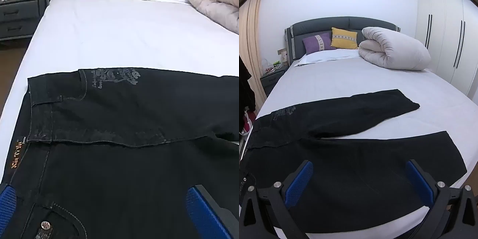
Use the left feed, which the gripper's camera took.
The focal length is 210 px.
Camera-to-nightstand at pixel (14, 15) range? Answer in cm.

142

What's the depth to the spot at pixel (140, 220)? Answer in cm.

24

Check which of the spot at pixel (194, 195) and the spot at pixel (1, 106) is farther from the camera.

spot at pixel (1, 106)

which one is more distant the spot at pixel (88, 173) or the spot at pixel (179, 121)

spot at pixel (179, 121)

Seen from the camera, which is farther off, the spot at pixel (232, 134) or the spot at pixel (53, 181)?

spot at pixel (232, 134)

